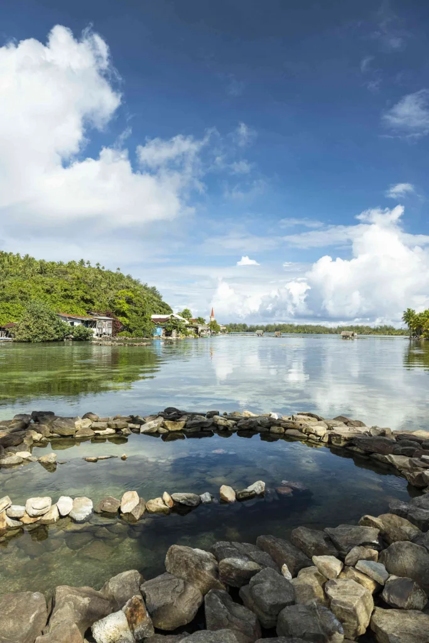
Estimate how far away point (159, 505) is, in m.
5.602
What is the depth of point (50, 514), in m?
5.234
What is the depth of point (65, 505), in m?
5.391
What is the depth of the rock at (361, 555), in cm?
416.4
